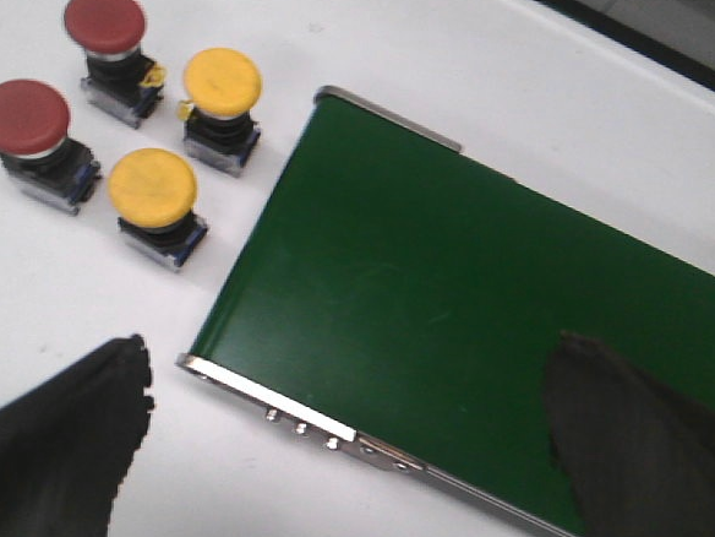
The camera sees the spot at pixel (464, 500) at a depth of 13.0 inches.
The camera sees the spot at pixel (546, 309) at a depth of 11.7 inches.
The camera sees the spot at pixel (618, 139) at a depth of 16.7 inches.
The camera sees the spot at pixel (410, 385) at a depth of 10.6 inches.
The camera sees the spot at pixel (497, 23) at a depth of 17.1 inches.
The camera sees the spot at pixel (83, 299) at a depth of 12.5 inches.
